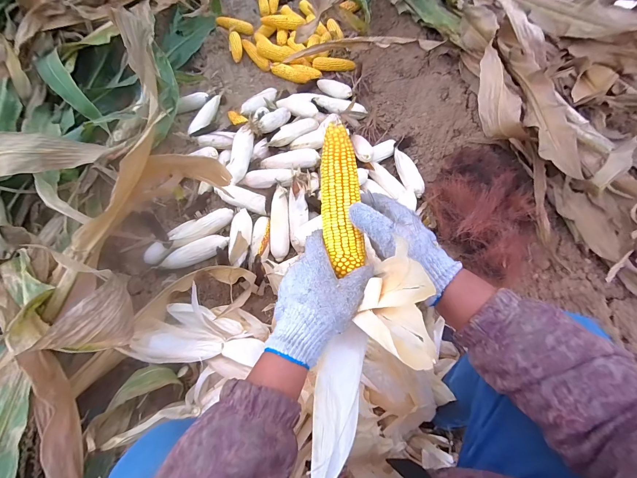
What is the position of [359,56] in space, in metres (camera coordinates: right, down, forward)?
(0.182, -0.806, 1.290)

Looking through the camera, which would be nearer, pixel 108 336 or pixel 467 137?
pixel 108 336

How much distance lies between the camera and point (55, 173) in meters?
0.70

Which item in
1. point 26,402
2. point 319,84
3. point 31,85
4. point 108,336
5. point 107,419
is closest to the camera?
point 108,336

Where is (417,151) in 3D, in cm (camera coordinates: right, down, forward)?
(34.8, -30.6, 102.4)

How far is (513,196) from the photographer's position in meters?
0.76

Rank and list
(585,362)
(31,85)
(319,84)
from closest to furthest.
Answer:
(585,362)
(31,85)
(319,84)

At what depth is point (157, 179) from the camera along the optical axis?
2.166 feet

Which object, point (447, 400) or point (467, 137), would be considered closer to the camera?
point (447, 400)

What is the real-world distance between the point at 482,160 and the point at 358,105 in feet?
1.78

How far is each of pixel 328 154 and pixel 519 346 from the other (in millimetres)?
286

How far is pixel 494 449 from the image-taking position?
0.36m

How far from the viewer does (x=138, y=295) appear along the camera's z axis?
2.844 ft

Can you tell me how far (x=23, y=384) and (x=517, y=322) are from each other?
27.39 inches

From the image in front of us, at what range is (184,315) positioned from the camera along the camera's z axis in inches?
27.33

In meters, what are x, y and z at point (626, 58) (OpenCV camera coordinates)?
(0.836, -0.489, 0.795)

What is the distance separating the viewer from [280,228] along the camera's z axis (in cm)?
87.2

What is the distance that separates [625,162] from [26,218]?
4.766 feet

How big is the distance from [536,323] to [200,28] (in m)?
1.65

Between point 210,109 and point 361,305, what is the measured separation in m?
1.09

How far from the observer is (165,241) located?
2.865ft

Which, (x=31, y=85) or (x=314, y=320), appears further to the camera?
(x=31, y=85)

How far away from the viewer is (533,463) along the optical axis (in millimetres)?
338
